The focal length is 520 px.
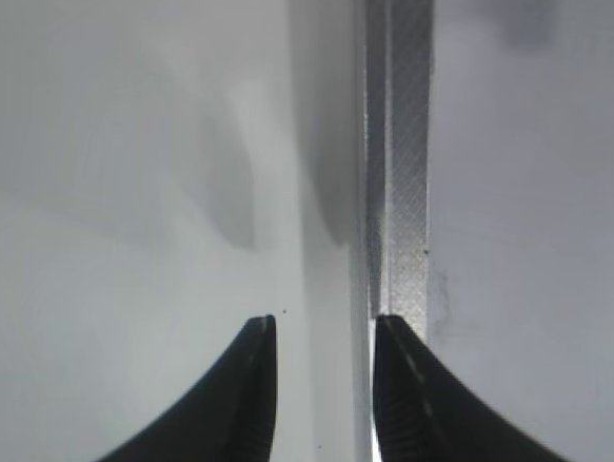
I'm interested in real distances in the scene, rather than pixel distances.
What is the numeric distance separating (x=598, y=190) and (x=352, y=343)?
75 millimetres

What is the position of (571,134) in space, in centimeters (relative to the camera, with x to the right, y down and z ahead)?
(6.4, -2.3, 12.4)

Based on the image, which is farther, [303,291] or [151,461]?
[303,291]

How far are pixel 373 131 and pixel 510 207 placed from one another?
4.0cm

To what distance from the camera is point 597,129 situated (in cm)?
12.3

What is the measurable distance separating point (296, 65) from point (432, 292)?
69 millimetres

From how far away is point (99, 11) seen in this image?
0.415 ft

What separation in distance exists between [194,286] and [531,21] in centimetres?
10.9

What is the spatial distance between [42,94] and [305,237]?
0.249ft

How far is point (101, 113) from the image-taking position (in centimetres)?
13.4

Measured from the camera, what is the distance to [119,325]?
0.152 metres

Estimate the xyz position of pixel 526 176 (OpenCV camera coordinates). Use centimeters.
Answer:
(5.5, -1.4, 12.8)

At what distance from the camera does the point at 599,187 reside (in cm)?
12.7

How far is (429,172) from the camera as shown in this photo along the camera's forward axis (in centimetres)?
12.8

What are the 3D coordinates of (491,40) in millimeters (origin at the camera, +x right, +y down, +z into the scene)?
(43, -45, 120)

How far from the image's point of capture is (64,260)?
14.6 centimetres

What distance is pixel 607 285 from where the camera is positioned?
134 millimetres

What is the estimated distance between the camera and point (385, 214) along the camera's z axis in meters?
0.131

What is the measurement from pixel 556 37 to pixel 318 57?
55mm

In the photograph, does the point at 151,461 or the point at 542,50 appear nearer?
the point at 151,461

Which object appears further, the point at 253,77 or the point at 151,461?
the point at 253,77
